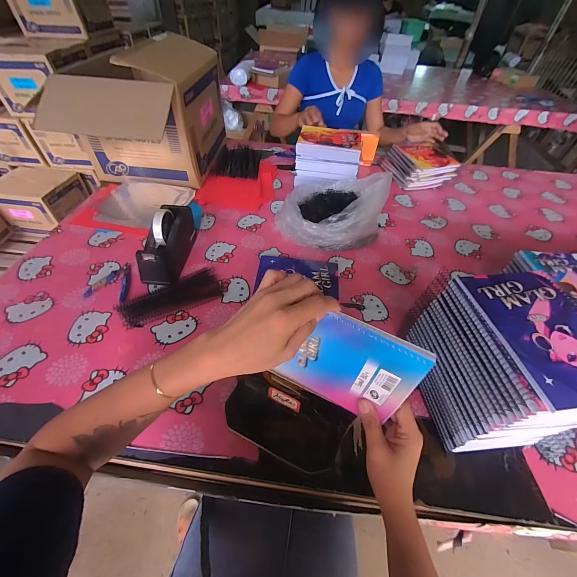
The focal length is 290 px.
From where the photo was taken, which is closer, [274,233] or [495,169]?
[274,233]

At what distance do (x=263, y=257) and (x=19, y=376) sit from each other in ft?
1.75

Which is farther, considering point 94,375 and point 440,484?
point 94,375

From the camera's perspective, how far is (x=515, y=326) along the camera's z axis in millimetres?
375

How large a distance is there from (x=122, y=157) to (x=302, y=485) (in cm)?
103.9

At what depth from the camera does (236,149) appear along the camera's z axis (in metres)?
1.19

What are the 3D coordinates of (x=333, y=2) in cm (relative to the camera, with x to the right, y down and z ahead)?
(17.4, -110.9, 111.2)

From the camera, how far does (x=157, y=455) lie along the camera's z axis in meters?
0.44

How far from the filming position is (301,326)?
0.941ft

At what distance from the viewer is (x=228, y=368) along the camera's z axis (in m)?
0.28

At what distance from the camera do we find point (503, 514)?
42.6 centimetres

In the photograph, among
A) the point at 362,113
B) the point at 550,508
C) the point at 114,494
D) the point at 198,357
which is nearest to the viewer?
the point at 198,357

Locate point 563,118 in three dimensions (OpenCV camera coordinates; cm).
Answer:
(189.6, -117.2, 197.4)

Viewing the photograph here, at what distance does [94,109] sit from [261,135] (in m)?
1.77

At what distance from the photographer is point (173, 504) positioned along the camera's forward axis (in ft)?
3.68

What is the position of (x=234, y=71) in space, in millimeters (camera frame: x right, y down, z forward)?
(-359, -1447, 1912)

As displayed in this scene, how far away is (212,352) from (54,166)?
103.87 inches

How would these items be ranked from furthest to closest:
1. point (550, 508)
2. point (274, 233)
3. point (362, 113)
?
point (362, 113) > point (274, 233) > point (550, 508)

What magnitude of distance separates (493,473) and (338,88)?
1416 millimetres

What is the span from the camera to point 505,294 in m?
0.41

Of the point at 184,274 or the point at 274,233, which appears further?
the point at 274,233

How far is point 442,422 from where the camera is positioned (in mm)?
466

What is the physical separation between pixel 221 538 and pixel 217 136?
121.6cm
